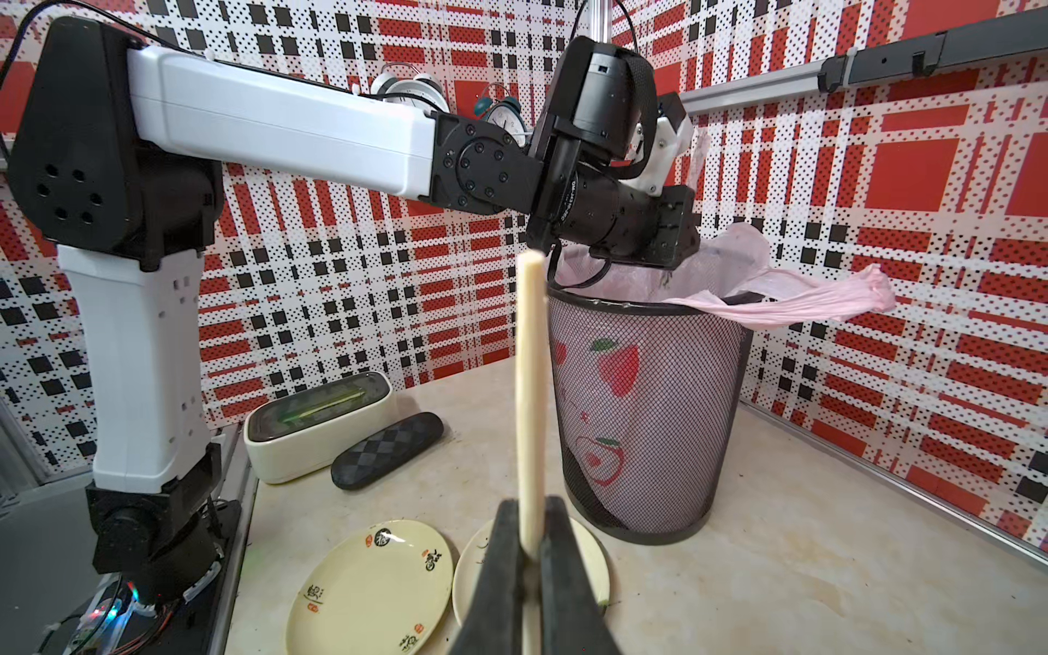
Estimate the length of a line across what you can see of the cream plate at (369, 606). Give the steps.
Real size ≈ 15.1 cm
Opposite edges: (302, 587), (451, 587)
Apparent size = 451 - 302 = 149 px
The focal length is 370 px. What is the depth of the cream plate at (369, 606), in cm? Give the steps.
Distance = focal length * real size / apparent size = 370 * 15.1 / 149 = 37.5 cm
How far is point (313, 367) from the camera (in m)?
0.689
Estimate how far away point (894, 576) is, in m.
0.362
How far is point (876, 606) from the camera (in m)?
0.339
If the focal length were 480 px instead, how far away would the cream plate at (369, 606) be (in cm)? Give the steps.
Distance = focal length * real size / apparent size = 480 * 15.1 / 149 = 48.6 cm
